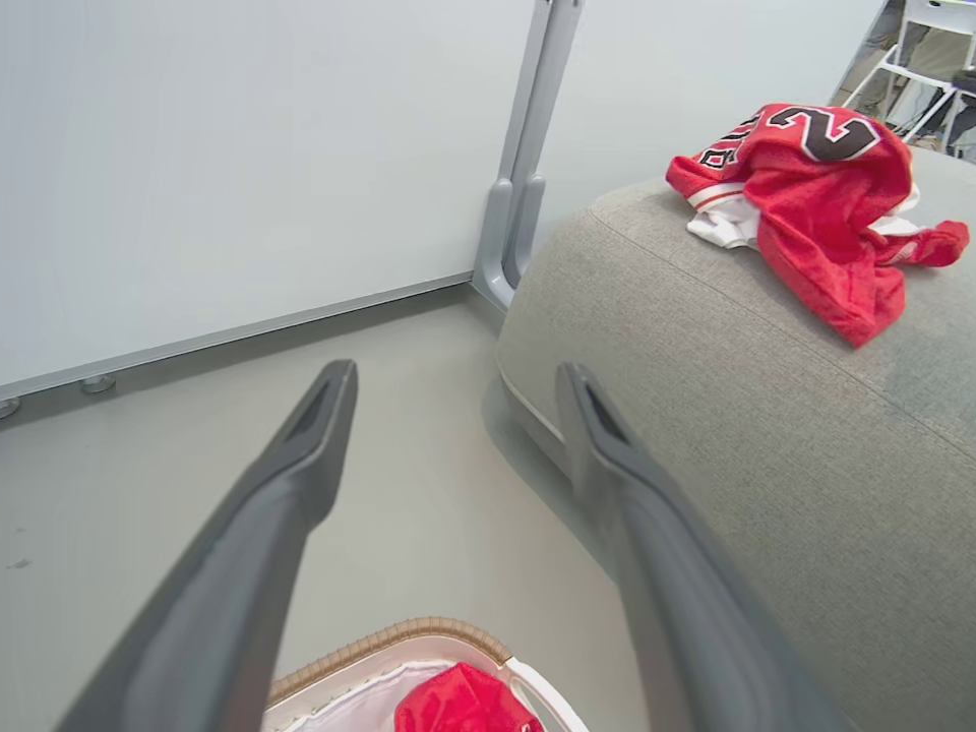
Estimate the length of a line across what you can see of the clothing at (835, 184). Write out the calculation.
Physical size: about 12.1 cm
Edge pixels: (768, 264), (885, 128)
Size in the image = sqrt((885 - 768)^2 + (264 - 128)^2) = 179 px
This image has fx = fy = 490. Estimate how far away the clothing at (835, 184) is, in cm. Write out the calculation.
Distance = focal length * physical size / size in the image = 490 * 12.1 / 179 = 33.1 cm
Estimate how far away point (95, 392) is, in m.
0.608
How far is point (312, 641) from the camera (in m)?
0.443
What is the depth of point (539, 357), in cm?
51.5
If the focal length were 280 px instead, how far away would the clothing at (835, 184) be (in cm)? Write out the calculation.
Distance = focal length * physical size / size in the image = 280 * 12.1 / 179 = 18.9 cm
